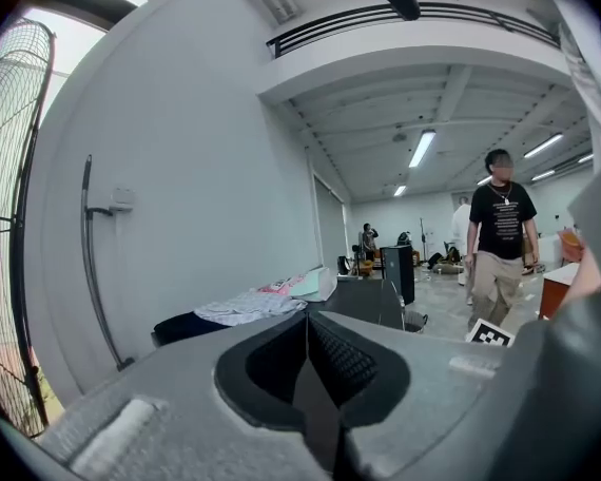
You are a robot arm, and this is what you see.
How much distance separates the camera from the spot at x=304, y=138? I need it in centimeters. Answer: 200.5
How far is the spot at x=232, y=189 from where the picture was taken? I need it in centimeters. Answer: 86.9
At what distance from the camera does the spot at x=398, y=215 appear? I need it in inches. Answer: 173.9
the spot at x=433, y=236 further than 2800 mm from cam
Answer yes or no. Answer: Yes.
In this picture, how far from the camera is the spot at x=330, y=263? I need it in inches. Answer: 129.0
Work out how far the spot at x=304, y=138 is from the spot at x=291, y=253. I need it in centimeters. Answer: 166.0
